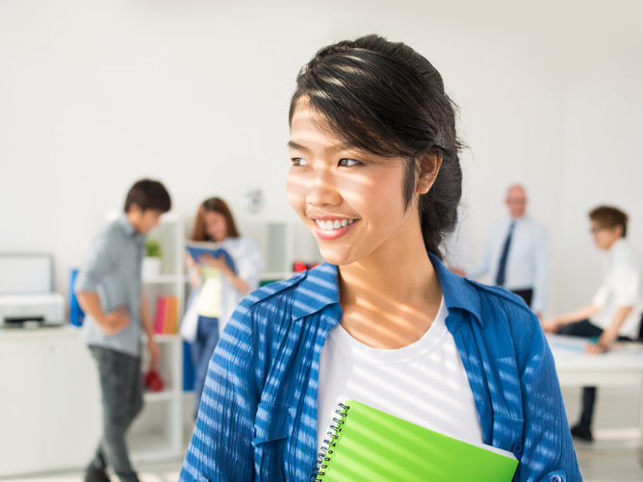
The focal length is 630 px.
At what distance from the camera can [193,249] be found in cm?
404

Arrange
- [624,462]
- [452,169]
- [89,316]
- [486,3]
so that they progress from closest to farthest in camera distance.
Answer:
[452,169] → [89,316] → [624,462] → [486,3]

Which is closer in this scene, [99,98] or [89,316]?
[89,316]

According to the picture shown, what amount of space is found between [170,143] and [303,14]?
1.50 metres

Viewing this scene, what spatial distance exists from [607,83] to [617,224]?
2.42 meters

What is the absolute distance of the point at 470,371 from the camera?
3.12ft

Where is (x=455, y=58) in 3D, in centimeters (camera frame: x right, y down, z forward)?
(120, -164, 570)

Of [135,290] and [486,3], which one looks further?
[486,3]

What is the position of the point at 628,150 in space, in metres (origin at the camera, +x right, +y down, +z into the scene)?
(2.88, -0.85, 6.03)

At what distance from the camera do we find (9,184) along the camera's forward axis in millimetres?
4161

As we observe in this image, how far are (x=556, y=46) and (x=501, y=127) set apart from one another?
0.96m

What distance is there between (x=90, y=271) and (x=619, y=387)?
508 cm

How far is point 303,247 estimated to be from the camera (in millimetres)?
5041

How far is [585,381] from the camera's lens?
11.6ft

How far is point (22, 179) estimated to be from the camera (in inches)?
165

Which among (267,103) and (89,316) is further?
(267,103)

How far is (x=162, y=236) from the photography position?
14.6 ft

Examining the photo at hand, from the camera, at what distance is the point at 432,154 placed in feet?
3.14

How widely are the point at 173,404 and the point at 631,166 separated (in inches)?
183

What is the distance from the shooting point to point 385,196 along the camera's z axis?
875 millimetres

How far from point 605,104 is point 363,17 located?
2.52 metres

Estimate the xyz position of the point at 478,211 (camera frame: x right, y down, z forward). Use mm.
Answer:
(1416, -269, 5737)

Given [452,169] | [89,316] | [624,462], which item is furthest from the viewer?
[624,462]
